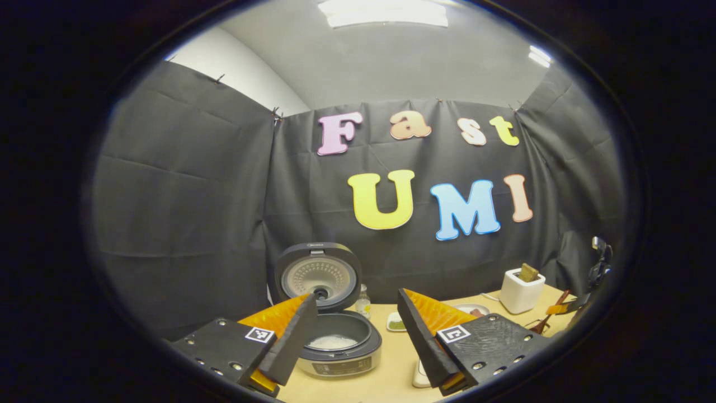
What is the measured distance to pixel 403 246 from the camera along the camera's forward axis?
0.850 metres

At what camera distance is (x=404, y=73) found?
67.39 inches

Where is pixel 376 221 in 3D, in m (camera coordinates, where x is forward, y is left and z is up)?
(0.884, -0.087, -0.099)

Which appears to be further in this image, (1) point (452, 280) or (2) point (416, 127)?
(2) point (416, 127)

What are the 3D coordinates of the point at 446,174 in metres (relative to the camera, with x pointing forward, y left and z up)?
(0.870, -0.467, 0.178)

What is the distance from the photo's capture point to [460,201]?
0.820 m

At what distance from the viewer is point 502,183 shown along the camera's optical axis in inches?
30.38

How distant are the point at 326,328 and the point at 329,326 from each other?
0.049ft

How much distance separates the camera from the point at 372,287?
838 mm

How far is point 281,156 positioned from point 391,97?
7.159ft

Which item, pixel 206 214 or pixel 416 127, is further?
pixel 416 127

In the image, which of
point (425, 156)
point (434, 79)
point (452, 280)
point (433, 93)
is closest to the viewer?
point (452, 280)

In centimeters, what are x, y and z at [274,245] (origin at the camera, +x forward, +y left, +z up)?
(95.5, 50.7, -28.1)

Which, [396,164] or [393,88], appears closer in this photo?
[396,164]

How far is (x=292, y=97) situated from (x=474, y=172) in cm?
260.7

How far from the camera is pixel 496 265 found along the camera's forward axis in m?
0.695

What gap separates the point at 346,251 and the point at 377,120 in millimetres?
960

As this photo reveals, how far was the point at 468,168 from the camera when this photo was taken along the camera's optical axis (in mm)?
844

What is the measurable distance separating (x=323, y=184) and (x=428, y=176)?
0.579 m

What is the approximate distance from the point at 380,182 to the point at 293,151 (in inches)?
24.11

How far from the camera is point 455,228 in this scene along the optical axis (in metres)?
0.804

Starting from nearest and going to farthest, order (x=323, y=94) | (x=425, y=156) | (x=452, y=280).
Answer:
1. (x=452, y=280)
2. (x=425, y=156)
3. (x=323, y=94)

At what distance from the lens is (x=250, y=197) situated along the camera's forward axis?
36.27 inches
